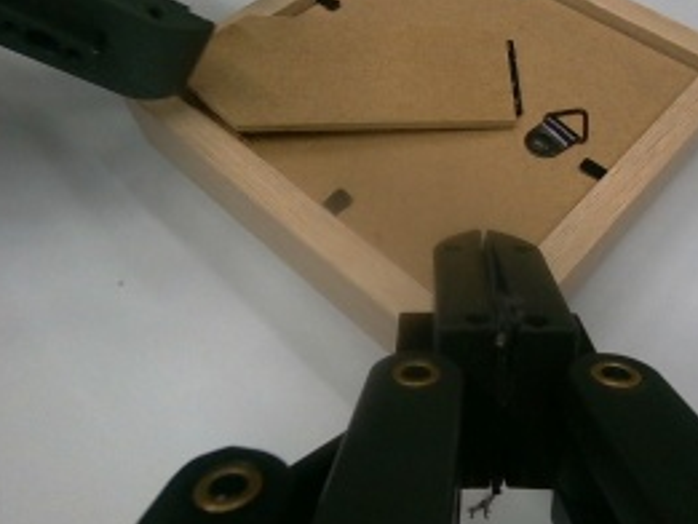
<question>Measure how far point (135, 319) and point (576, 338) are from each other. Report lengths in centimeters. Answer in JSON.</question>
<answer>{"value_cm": 11.9}</answer>
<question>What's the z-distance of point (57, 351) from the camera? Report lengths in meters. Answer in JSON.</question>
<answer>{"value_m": 0.153}</answer>
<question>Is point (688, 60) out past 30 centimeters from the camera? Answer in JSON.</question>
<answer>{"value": false}</answer>
